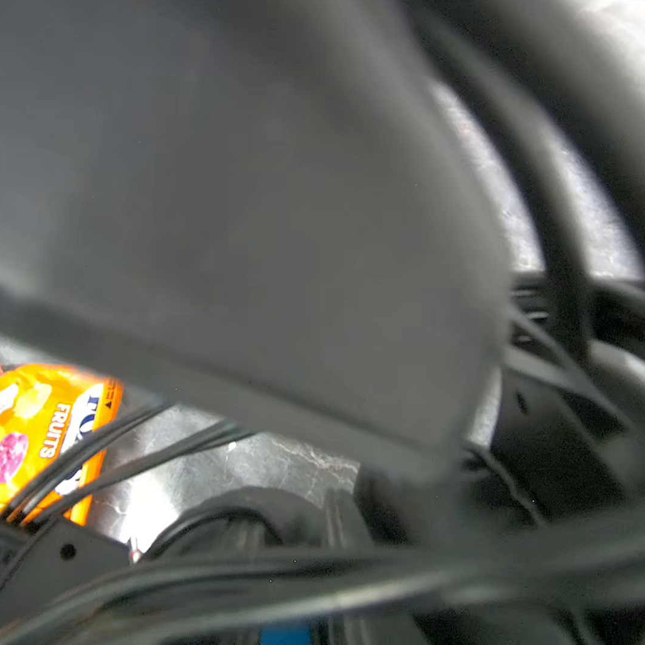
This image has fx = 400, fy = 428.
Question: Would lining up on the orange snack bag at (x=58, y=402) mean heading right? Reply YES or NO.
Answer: NO

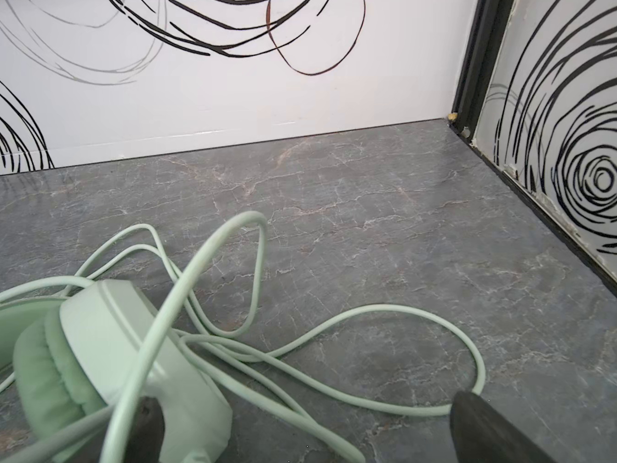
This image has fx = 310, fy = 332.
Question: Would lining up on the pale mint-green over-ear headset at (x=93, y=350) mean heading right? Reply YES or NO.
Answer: NO

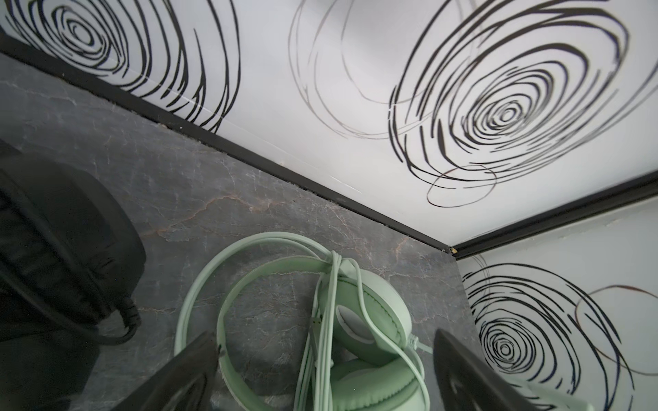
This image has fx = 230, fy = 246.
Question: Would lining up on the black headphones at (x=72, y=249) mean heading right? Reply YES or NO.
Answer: NO

